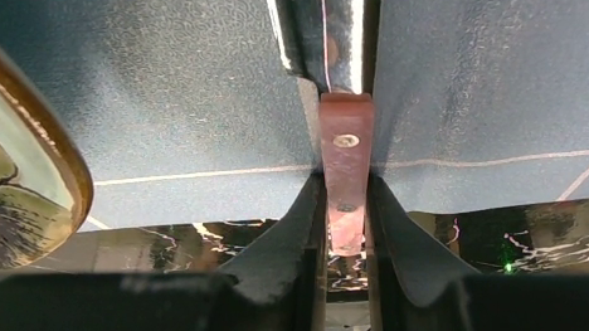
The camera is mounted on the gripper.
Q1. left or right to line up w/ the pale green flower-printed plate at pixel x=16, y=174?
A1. left

